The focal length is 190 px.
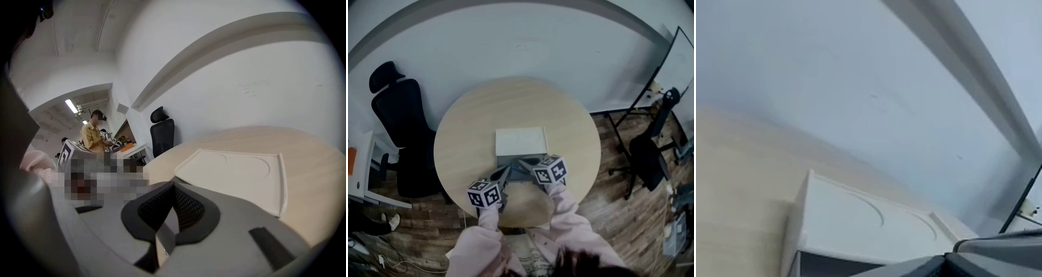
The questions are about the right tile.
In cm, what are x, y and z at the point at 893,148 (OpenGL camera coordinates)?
(11.1, -4.8, -92.0)

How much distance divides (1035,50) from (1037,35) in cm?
10.1

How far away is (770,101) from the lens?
2.309 ft

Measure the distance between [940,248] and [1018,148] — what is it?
62.62 inches

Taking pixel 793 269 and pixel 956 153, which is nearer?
pixel 793 269

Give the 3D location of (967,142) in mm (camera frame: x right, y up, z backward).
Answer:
(596, -17, -1084)

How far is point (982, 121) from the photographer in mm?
1070

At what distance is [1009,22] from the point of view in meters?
0.732

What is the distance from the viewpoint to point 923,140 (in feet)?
3.167

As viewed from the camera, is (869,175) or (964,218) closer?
(869,175)

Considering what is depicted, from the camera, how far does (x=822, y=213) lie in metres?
0.212

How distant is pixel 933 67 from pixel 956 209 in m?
0.994

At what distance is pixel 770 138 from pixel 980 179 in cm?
131.4

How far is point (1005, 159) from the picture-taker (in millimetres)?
1292

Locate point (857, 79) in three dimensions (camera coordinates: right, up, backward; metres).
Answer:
(-0.050, 0.227, -0.776)

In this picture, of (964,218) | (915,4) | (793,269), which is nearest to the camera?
(793,269)

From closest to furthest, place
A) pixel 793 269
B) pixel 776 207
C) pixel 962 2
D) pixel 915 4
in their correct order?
pixel 793 269, pixel 776 207, pixel 962 2, pixel 915 4

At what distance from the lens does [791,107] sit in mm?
734

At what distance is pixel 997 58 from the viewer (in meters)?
0.770

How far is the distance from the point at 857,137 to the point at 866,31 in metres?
0.415

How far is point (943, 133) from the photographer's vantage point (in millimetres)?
996

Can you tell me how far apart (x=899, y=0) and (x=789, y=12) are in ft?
1.348

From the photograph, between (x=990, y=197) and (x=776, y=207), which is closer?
(x=776, y=207)
